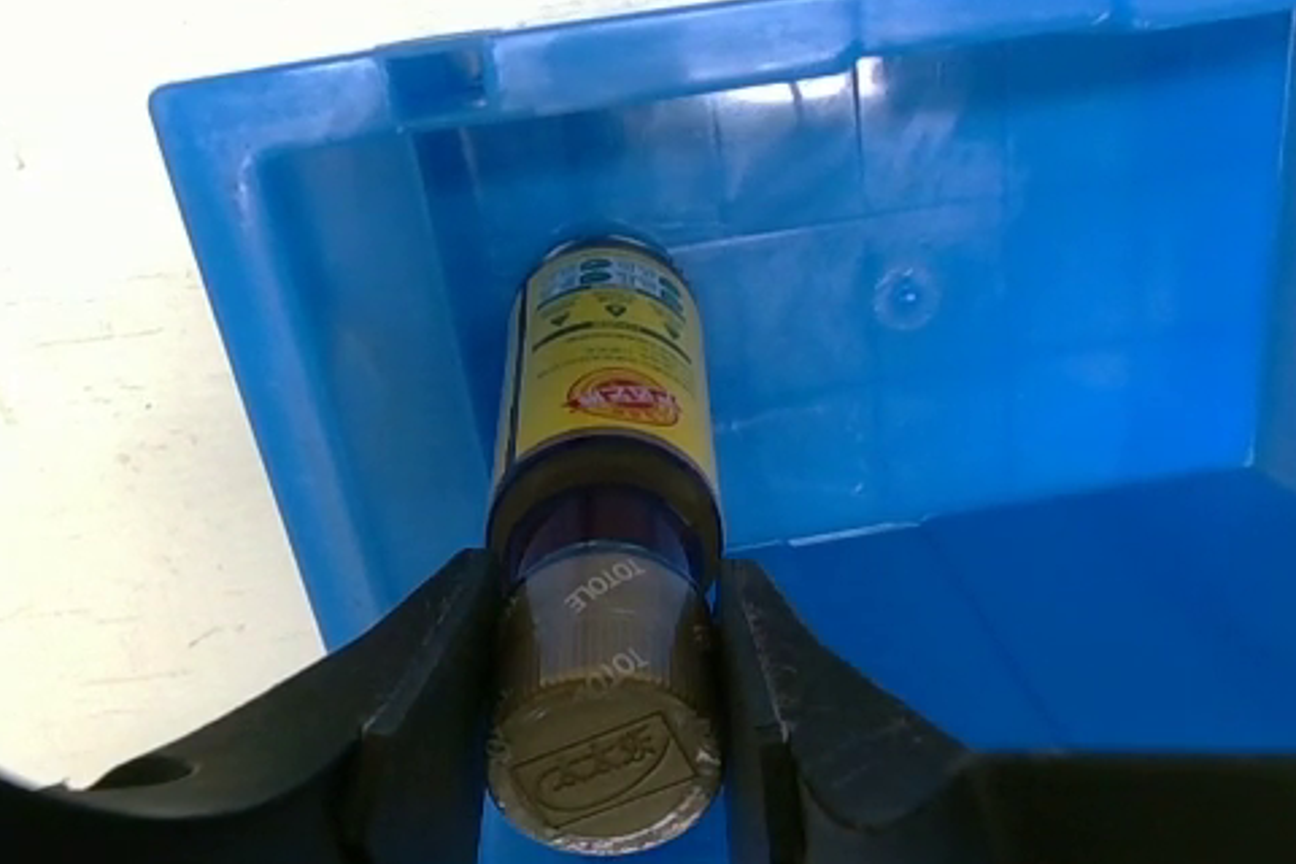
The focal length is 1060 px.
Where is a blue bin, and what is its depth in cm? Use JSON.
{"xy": [1089, 255], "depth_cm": 26.0}
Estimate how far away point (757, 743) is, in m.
0.092
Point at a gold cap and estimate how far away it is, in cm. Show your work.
Pixel: (603, 749)
Endpoints: (604, 546), (604, 854)
Size in the image = 854 - 546 = 308 px
True size ≈ 3.6 cm
Depth = focal length · true size / size in the image = 1060 · 3.6 / 308 = 12.4 cm
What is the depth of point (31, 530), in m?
0.271
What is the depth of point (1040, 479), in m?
0.283
